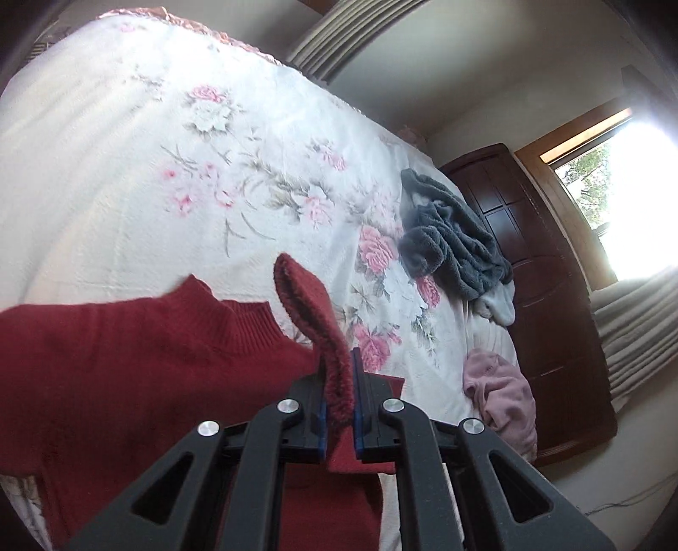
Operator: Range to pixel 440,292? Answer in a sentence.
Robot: The depth is 751mm.
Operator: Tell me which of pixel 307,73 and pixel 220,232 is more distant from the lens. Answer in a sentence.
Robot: Pixel 307,73 is the more distant one.
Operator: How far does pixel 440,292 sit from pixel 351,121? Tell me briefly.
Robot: Around 742mm, point to point.
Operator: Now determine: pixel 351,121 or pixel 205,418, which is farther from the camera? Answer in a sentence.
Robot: Pixel 351,121 is the farther one.
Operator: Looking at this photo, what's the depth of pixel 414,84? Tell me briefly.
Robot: 1266mm or so.
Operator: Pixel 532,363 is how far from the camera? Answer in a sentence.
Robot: It's about 888mm away.
